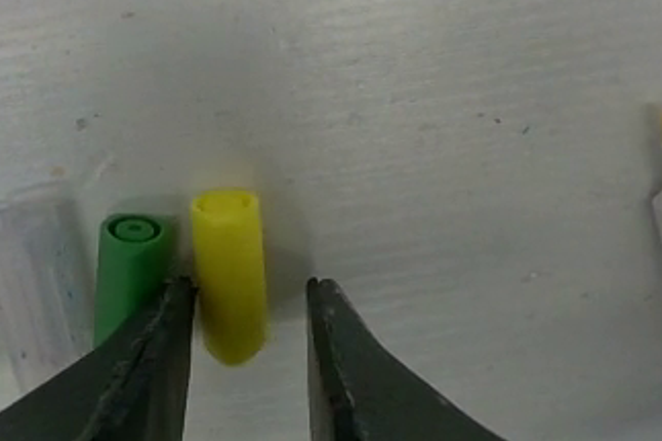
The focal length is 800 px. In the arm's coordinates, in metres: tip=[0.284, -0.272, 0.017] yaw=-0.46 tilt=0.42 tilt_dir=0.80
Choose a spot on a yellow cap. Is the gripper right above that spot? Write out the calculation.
Yellow cap: pixel (228, 271)
Where the gripper would land: (259, 292)
Gap right in the image ≈ -0.006 m
Gap up in the image ≈ 0.007 m
Image right, in the arm's axes = (cos(yaw), sin(yaw)) = (cos(-0.46), sin(-0.46)) = (0.896, -0.444)
Image up, in the arm's axes = (-sin(yaw), cos(yaw)) = (0.444, 0.896)
Move = gap right × image right + gap up × image up = -0.006 × (0.896, -0.444) + 0.007 × (0.444, 0.896) = (-0.002, 0.009) m
Target = tip + move = (0.284, -0.272) + (-0.002, 0.009) = (0.282, -0.263) m
Distance to move = √((-0.002)² + 0.009²) = 0.009 m
Lined up (within 0.02 m)? 0.009 < 0.02, so yes
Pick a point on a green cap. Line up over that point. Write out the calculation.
Green cap: pixel (130, 263)
Where the gripper would land: (259, 292)
Gap right in the image ≈ -0.022 m
Gap up in the image ≈ 0.009 m
Image right, in the arm's axes = (cos(yaw), sin(yaw)) = (cos(-0.46), sin(-0.46)) = (0.896, -0.444)
Image up, in the arm's axes = (-sin(yaw), cos(yaw)) = (0.444, 0.896)
Move = gap right × image right + gap up × image up = -0.022 × (0.896, -0.444) + 0.009 × (0.444, 0.896) = (-0.016, 0.018) m
Target = tip + move = (0.284, -0.272) + (-0.016, 0.018) = (0.268, -0.254) m
Distance to move = √((-0.016)² + 0.018²) = 0.024 m
Lined up before the move (within 0.02 m)? 0.024 ≥ 0.02, so no
